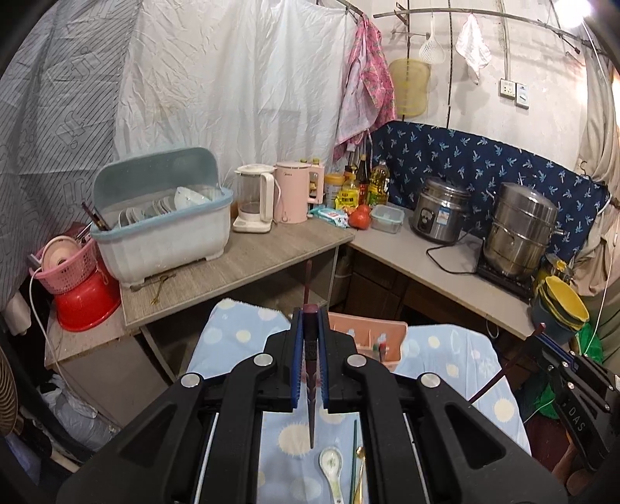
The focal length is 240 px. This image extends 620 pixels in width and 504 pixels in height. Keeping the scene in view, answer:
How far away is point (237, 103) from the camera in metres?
0.729

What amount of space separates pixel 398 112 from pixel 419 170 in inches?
16.01

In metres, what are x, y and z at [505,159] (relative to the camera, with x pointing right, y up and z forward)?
(0.942, 0.447, 0.797)

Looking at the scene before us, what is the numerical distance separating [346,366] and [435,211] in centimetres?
100.3

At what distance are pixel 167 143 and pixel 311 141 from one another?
693 millimetres

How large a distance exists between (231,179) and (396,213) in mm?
754

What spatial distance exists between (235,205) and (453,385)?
0.950m

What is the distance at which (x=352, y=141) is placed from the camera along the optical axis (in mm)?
1239

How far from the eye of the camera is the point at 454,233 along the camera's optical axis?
3.062 ft

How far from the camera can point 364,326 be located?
40.0 cm

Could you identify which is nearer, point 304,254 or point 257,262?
point 257,262

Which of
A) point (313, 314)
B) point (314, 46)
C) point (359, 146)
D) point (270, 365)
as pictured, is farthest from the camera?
point (359, 146)

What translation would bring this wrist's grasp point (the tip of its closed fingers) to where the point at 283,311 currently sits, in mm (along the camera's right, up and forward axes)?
(-118, -223, 874)

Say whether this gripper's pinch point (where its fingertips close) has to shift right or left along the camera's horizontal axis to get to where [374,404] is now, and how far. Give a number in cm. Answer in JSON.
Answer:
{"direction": "right", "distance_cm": 1.7}

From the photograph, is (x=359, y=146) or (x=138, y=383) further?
(x=359, y=146)

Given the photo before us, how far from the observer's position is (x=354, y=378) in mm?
69

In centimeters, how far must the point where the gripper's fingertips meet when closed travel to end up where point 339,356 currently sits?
5.1

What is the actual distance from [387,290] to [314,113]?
2.956ft

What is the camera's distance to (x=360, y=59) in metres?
0.989

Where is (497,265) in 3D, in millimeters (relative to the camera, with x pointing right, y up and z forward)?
(712, -52, 701)

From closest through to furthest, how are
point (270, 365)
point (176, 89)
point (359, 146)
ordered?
point (270, 365), point (176, 89), point (359, 146)

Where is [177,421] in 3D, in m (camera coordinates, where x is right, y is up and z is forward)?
(-0.033, -0.042, 0.041)

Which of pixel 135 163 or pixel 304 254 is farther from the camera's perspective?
pixel 304 254

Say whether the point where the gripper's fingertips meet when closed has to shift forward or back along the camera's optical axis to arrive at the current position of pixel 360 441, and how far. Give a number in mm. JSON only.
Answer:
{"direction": "forward", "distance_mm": 181}

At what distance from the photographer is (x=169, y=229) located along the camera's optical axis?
509 mm

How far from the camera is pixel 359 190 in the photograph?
110.2 cm

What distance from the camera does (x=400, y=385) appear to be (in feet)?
0.211
